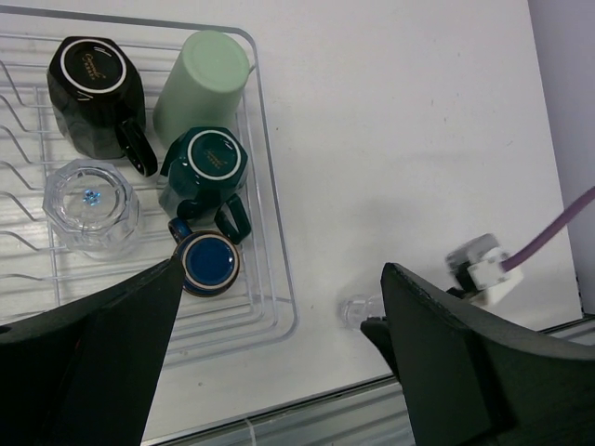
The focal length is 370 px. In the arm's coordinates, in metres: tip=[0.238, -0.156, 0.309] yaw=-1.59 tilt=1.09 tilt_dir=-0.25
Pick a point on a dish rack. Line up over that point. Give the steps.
Dish rack: at (269, 186)
Going straight down, the gripper lands at: (203, 275)
Error right in the picture ≈ 0.095 m
Error up in the picture ≈ 0.119 m
Picture right, in the arm's axes = (cos(yaw), sin(yaw)) = (cos(-1.59), sin(-1.59)) = (-0.019, -1.000)
Picture up, in the arm's axes = (-sin(yaw), cos(yaw)) = (1.000, -0.019)
Move = error right × picture right + error up × picture up = 0.095 × (-0.019, -1.000) + 0.119 × (1.000, -0.019) = (0.117, -0.097) m
Target = tip + move = (0.238, -0.156) + (0.117, -0.097) = (0.355, -0.253) m
Distance to move = √(0.117² + (-0.097)²) = 0.152 m
Lined up before the move (within 0.02 m)? 0.152 ≥ 0.02, so no
